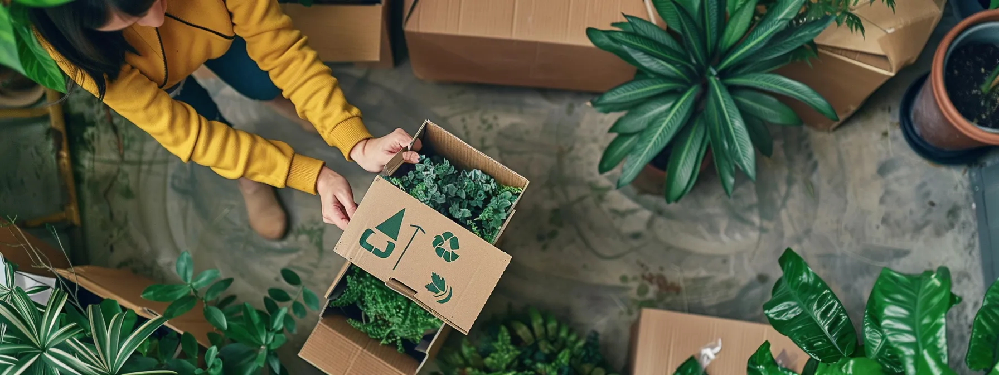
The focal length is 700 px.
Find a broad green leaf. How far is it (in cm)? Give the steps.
Pixel: (785, 90)
Edges: (726, 78), (838, 116)
Apparent span = √((838 − 726)² + (116 − 78)²) = 118 px
Real span ≈ 22.3 cm
Depth = focal length × real span / apparent span = 700 × 22.3 / 118 = 132.3 cm
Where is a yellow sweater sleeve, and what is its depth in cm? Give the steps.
Pixel: (202, 133)
Edges: (50, 51), (314, 185)
Apparent span = √((314 − 50)² + (185 − 51)²) = 296 px
Real span ≈ 50.2 cm
Depth = focal length × real span / apparent span = 700 × 50.2 / 296 = 118.7 cm
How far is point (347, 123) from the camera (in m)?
1.213
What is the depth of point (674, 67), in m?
1.359
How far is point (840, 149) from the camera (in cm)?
175.7
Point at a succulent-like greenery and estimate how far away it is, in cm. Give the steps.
Pixel: (460, 195)
Edges: (389, 177), (508, 214)
Apparent span = √((508 − 389)² + (214 − 177)²) = 125 px
Real span ≈ 20.4 cm
Depth = focal length × real span / apparent span = 700 × 20.4 / 125 = 114.2 cm
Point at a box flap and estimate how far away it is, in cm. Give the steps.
Pixel: (422, 254)
Edges: (355, 212), (489, 296)
Apparent span = √((489 − 355)² + (296 − 212)²) = 158 px
Real span ≈ 23.2 cm
Depth = focal length × real span / apparent span = 700 × 23.2 / 158 = 102.8 cm
